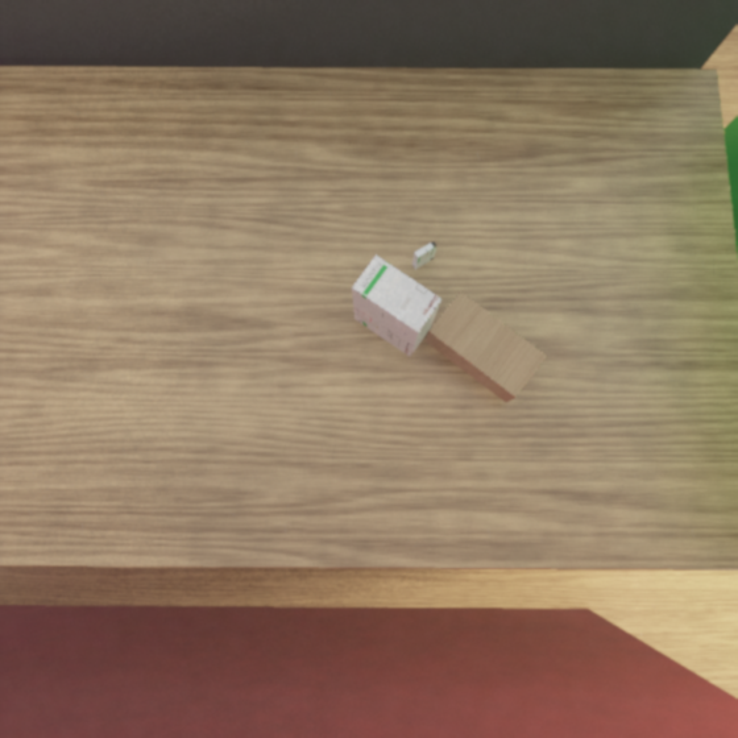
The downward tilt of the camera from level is 80 degrees.
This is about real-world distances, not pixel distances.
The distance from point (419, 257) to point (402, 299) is 5.7 in.
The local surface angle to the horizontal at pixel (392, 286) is 0 degrees.
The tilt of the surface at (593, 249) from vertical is 90 degrees.
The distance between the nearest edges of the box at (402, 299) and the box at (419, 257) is 2.5 in.
